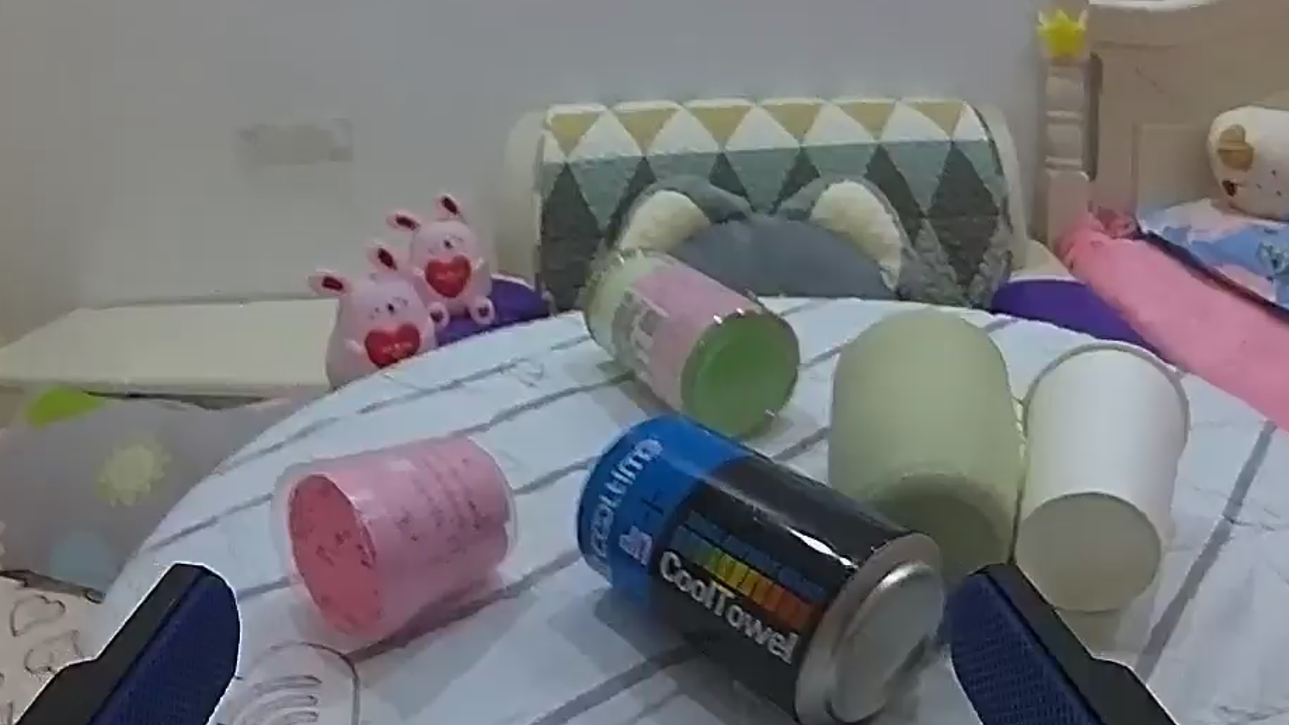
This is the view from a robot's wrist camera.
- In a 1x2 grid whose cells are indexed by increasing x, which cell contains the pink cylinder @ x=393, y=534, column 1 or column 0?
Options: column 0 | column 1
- column 0
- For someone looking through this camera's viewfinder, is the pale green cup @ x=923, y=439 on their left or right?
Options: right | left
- right
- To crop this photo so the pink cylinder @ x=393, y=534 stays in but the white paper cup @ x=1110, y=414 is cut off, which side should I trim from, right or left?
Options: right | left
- right
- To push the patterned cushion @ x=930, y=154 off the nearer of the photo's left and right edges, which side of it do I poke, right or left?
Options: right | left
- left
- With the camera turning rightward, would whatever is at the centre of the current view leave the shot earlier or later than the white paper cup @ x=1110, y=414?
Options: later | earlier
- earlier
